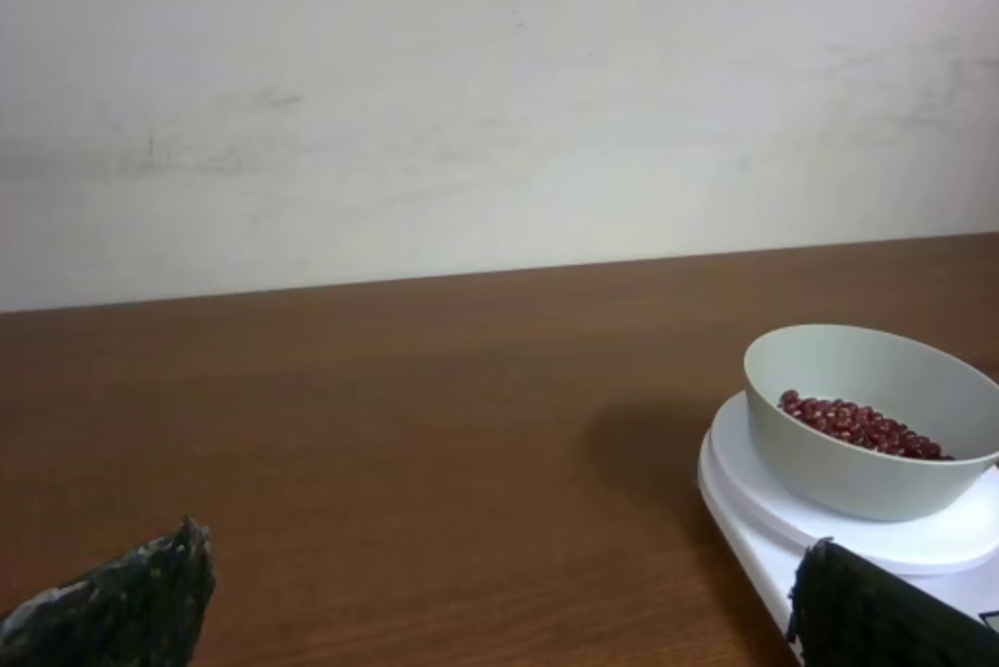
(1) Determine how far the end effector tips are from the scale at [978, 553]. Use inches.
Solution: The straight-line distance between the gripper tips and the scale at [978, 553] is 11.2 inches.
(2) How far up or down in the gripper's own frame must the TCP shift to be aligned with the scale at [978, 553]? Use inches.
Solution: The up/down offset of the scale at [978, 553] from the tool axis, in the gripper's own frame, is 5.2 inches down.
